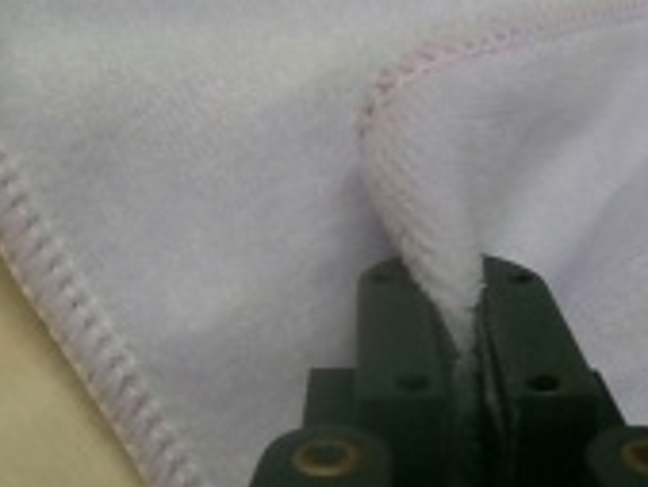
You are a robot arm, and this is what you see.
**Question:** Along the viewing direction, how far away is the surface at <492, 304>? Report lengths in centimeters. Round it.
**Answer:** 9 cm

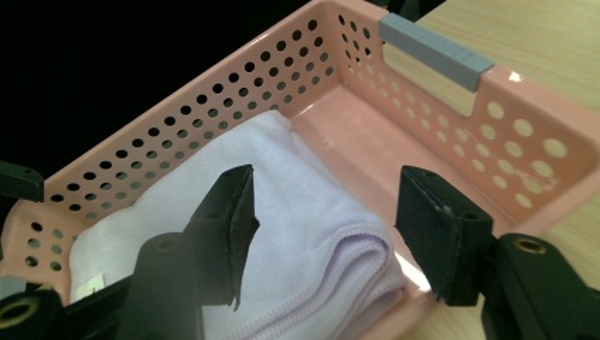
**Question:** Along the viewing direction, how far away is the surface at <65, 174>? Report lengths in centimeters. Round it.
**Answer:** 23 cm

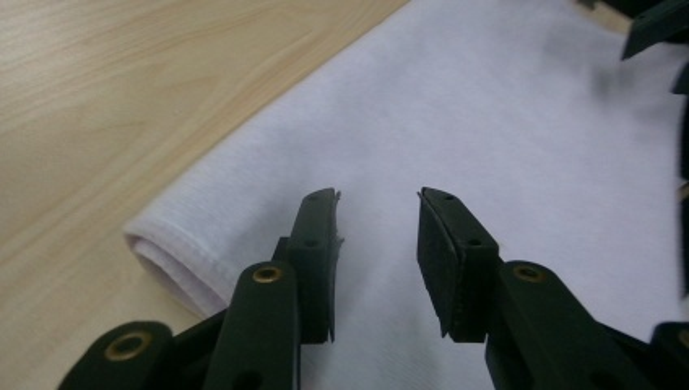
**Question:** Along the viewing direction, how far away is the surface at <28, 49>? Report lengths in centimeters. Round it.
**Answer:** 15 cm

